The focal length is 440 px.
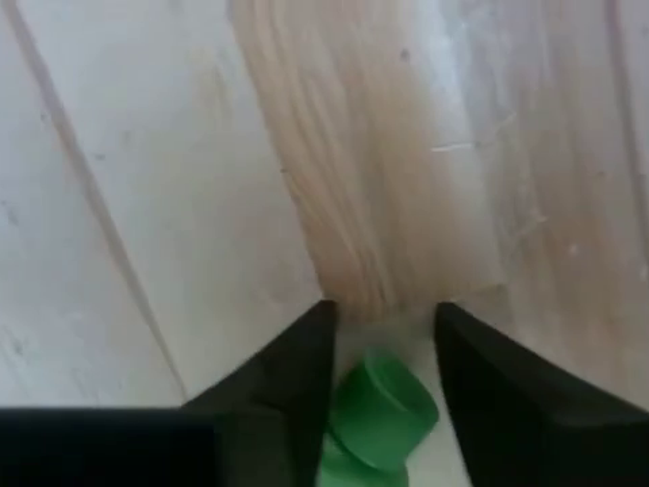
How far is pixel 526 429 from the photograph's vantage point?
0.061 m

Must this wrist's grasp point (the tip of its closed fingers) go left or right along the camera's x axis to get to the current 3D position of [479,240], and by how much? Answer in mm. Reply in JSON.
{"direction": "right", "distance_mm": 19}

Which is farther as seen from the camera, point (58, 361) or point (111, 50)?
point (58, 361)

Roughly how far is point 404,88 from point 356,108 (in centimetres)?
1.1

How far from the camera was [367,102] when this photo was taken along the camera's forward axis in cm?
9.4

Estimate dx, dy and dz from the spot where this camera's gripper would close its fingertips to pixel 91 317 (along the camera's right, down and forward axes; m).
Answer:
(-0.074, -0.001, 0.004)

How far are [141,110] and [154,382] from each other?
0.067 metres

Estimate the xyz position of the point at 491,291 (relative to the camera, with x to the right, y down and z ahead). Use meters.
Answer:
(0.039, 0.011, 0.101)

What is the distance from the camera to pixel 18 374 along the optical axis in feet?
0.390

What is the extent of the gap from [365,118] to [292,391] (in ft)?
0.193

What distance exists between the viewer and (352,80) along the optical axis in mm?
93

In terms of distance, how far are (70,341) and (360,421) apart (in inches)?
2.99

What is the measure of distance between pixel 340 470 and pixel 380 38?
0.095 metres

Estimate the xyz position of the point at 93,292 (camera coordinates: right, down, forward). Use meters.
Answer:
(-0.057, 0.012, 0.111)

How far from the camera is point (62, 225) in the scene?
0.107 m

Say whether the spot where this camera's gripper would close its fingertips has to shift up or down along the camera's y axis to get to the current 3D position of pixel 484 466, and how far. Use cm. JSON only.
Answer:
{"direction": "down", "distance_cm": 2.0}

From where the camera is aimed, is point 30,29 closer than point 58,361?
Yes

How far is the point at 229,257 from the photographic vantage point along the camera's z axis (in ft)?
0.345

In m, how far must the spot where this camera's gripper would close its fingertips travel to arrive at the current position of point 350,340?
0.010

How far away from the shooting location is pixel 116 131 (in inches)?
3.95

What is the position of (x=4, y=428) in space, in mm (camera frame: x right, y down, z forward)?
(-26, 15, 37)

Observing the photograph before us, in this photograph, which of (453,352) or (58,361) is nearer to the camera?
(453,352)

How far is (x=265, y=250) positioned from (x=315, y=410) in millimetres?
40

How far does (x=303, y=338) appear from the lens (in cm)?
8.3

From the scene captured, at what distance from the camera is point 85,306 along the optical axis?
112mm
